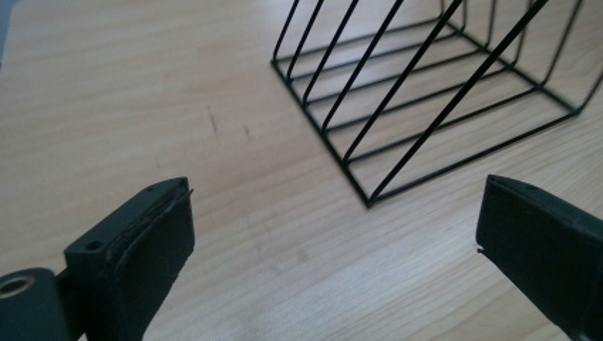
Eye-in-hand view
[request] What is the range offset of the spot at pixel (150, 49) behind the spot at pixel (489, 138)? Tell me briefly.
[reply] About 6.3 cm.
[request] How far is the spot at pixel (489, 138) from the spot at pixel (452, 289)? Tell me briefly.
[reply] Best guess: 11.9 cm.
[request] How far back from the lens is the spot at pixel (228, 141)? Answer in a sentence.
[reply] It's 21.8 cm away.
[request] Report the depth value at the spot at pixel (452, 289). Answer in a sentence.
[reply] I'd say 15.6 cm.
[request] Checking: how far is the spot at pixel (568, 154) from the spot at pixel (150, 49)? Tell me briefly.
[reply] 34.6 cm or so.
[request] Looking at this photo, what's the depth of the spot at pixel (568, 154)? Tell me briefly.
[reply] About 21.0 cm.
